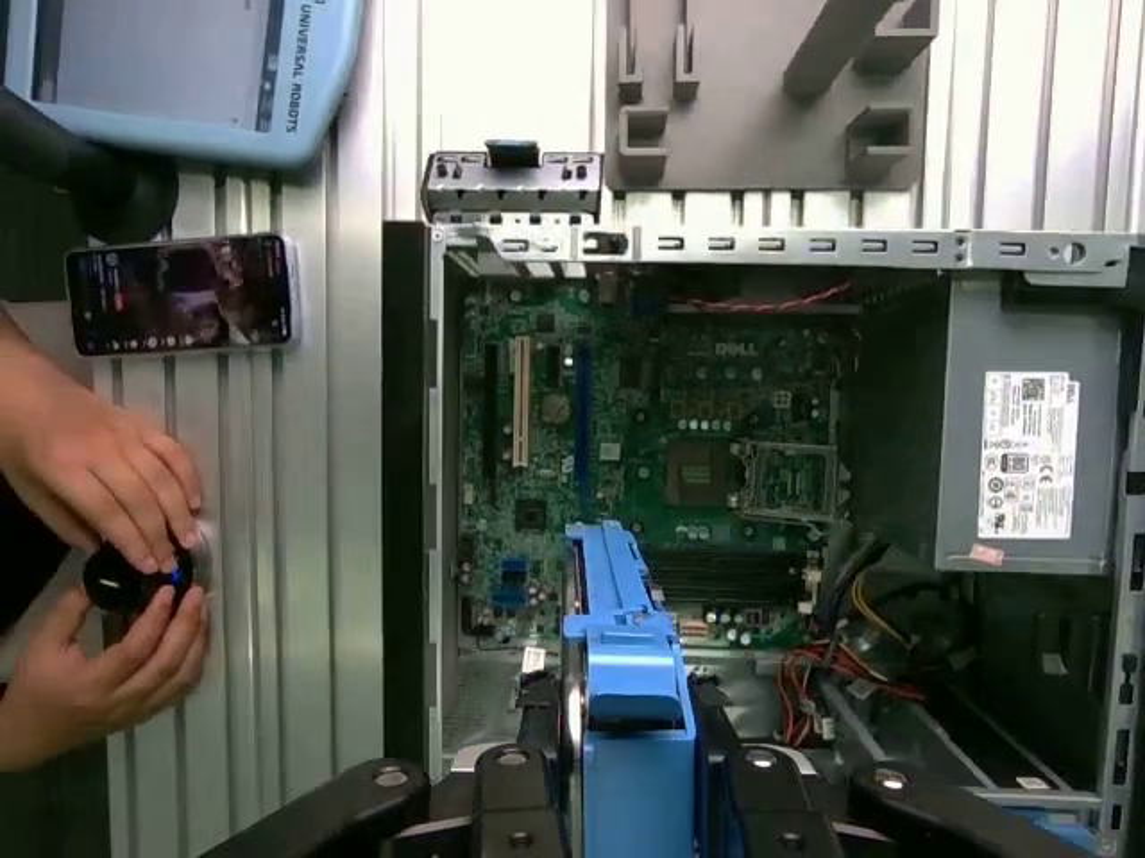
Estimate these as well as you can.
Does dragging the phone rightward take it away from the middle of the image?
a. yes
b. no
b
Relative to the phone, is steering to the left a move away from or toward it?
a. toward
b. away from
a
